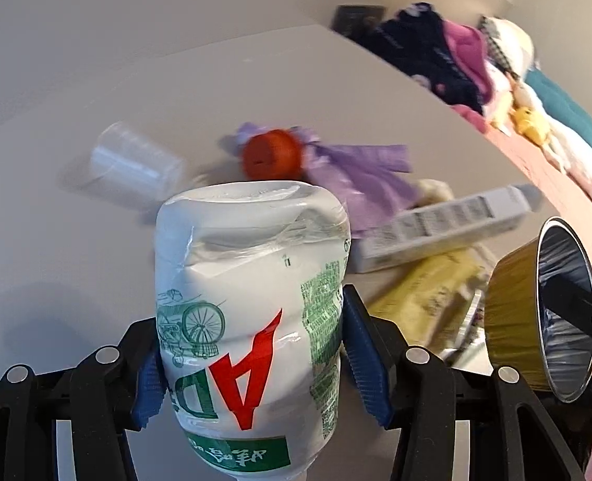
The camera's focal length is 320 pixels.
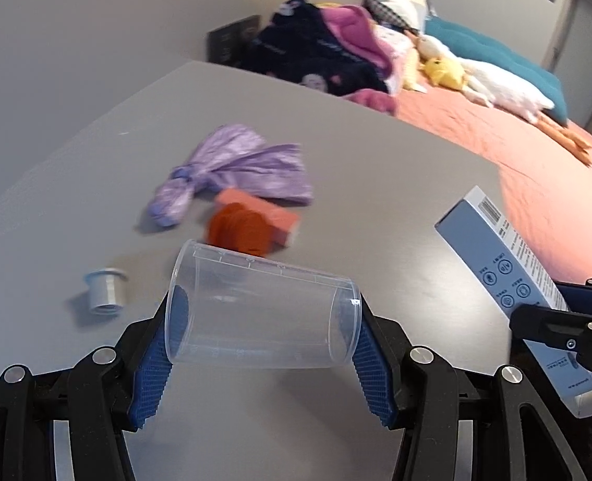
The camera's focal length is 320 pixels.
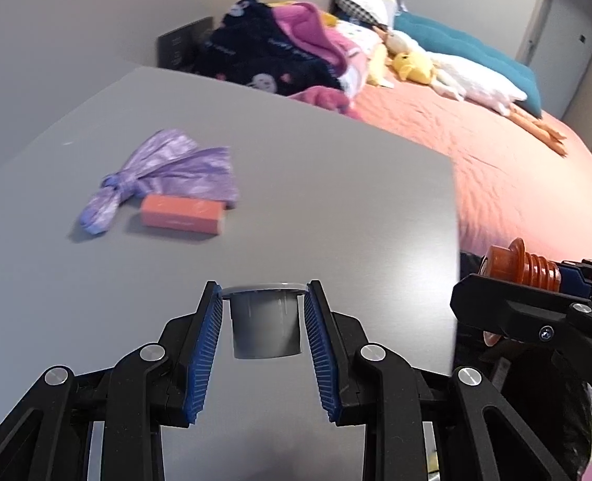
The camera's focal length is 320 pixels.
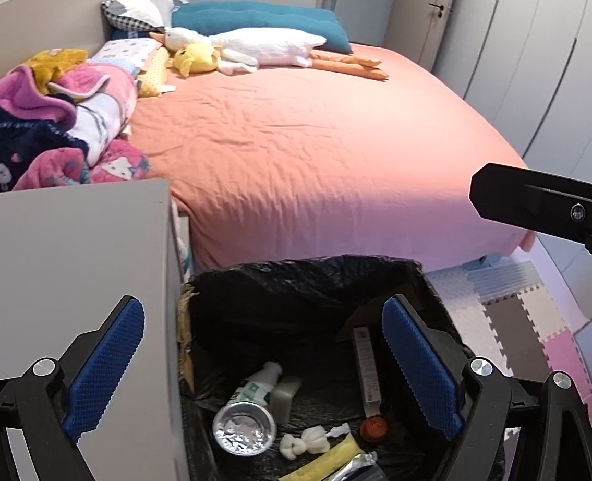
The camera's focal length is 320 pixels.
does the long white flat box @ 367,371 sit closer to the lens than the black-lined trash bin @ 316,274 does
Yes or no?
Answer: No
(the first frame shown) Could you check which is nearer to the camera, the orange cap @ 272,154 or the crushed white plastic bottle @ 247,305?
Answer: The crushed white plastic bottle
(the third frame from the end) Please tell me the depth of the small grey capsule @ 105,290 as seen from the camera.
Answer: Approx. 19.0 cm
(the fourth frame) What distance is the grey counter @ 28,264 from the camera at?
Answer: Approx. 23.5 cm
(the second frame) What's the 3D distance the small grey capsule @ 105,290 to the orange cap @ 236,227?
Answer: Approx. 10.2 cm
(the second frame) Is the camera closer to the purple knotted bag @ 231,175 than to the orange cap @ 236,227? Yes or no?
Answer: No
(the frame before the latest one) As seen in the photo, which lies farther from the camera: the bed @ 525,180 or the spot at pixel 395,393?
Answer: The bed @ 525,180
